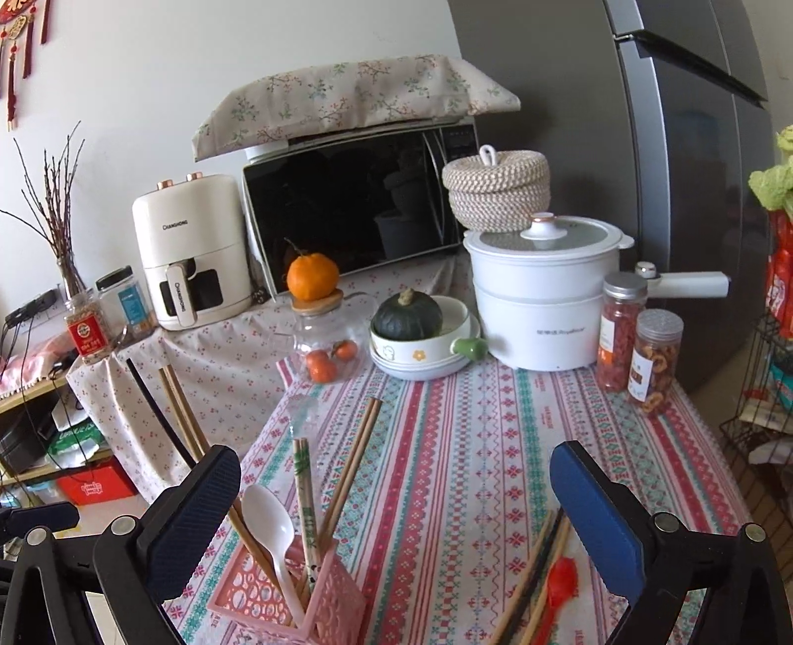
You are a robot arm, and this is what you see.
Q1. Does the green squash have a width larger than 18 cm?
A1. no

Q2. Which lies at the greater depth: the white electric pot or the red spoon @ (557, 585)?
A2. white electric pot

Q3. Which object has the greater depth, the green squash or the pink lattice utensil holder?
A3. green squash

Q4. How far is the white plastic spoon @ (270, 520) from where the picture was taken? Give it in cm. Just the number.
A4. 21.6

